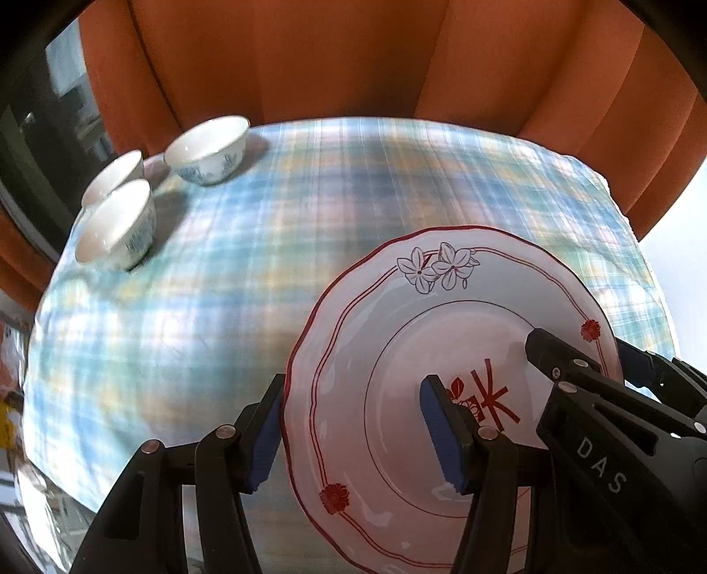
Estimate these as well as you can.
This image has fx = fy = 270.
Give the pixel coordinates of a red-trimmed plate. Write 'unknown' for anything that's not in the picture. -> column 397, row 335
